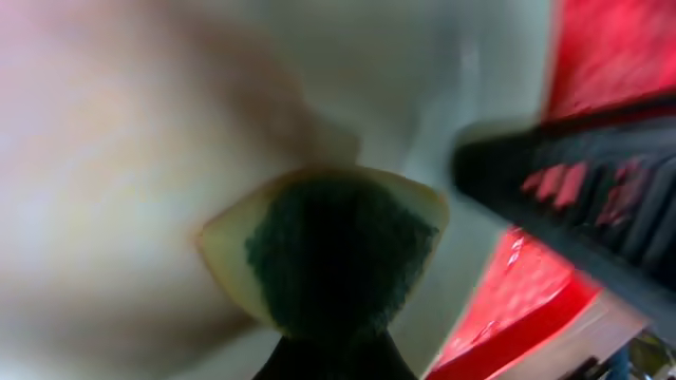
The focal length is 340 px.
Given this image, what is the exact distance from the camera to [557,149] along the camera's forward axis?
0.087m

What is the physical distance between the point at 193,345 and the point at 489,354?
181mm

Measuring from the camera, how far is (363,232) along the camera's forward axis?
7.3 centimetres

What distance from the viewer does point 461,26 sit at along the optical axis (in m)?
0.086

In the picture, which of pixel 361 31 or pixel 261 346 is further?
pixel 261 346

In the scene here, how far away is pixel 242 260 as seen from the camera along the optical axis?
74 millimetres

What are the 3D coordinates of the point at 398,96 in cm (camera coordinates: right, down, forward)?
(1.5, -2.4, 8.7)

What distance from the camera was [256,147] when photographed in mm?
76

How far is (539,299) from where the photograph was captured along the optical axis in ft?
0.710

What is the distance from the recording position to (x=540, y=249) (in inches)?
7.32

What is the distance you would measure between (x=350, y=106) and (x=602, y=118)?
2.42 inches

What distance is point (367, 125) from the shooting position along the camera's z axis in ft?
0.286

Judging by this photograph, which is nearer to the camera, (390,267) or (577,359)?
(390,267)

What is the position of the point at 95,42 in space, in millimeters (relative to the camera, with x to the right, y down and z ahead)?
(-37, -23, 52)

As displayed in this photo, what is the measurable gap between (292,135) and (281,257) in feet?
0.091

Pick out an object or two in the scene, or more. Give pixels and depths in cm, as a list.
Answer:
- sponge [329, 248]: 7.2 cm

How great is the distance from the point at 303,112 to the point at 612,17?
0.425ft

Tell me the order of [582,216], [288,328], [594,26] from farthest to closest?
[594,26], [582,216], [288,328]
